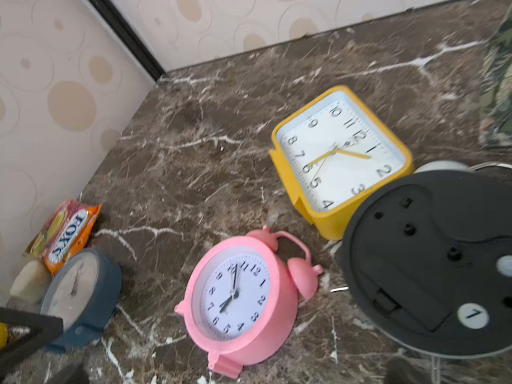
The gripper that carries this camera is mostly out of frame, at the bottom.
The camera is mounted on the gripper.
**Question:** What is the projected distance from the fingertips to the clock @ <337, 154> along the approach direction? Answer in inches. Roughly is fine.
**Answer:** 9 inches.

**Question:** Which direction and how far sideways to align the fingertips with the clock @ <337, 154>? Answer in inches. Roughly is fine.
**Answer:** Right 4 inches.

